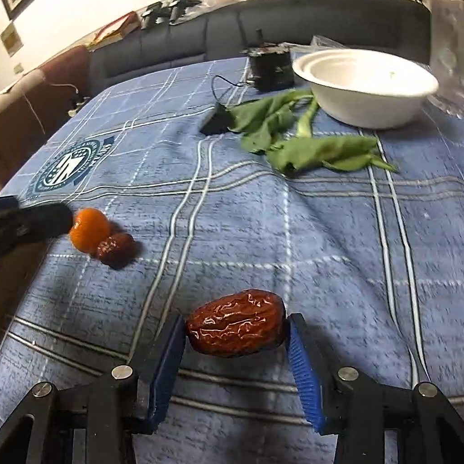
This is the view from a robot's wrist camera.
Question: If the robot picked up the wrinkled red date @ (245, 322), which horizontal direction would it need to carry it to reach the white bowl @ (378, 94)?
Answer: right

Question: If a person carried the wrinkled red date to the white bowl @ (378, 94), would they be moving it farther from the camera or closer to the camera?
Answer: farther

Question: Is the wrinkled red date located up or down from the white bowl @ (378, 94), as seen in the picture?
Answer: down

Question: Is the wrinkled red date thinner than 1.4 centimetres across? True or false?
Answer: false

